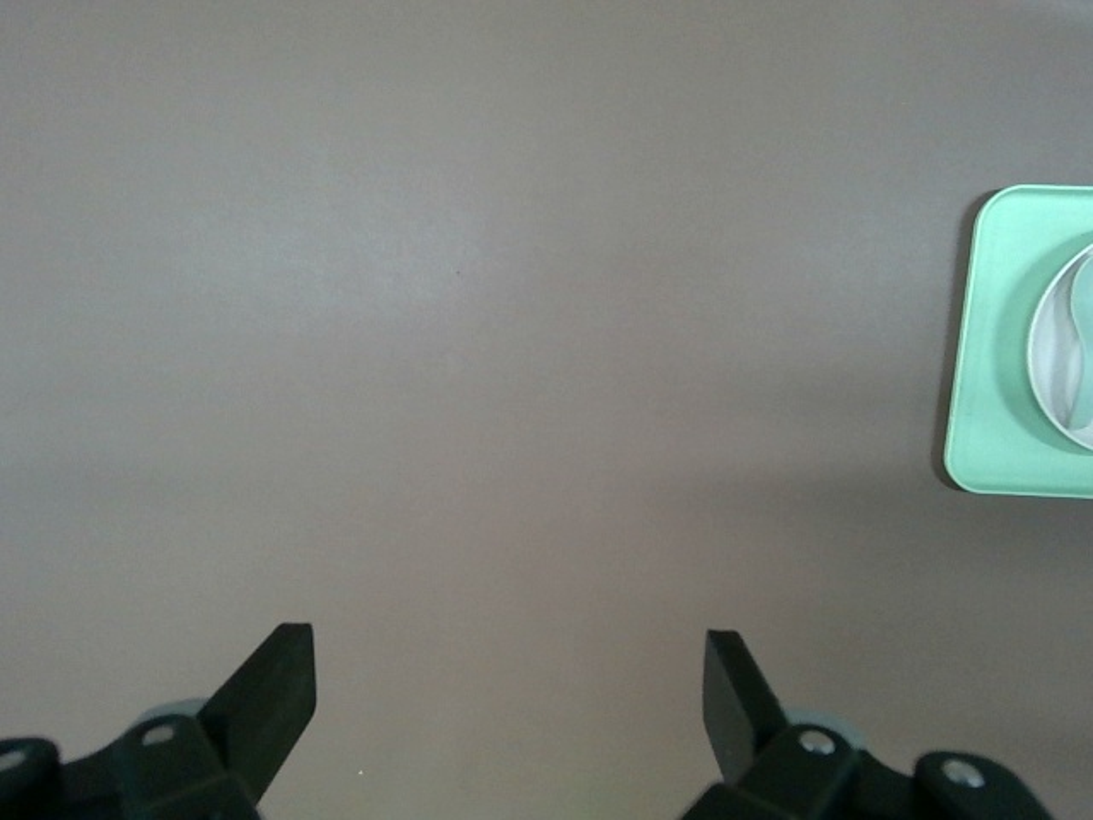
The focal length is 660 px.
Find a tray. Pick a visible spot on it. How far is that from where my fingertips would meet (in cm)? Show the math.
Where the fingertips would meet: pixel (510, 667), depth ~ 16.4 cm
Tray: pixel (1003, 448), depth ~ 58.7 cm
Forward = object depth - fingertip depth = 58.7 - 16.4 = 42.3 cm
Right of the fingertips ~ 41.4 cm
Down from the fingertips ~ -3.4 cm
Distance = sqrt(forward**2 + right**2 + down**2) = sqrt(42.3**2 + 41.4**2 + (-3.4)**2) = 59.3 cm
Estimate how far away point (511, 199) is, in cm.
58.2
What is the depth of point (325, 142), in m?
0.582
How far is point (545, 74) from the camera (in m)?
0.566
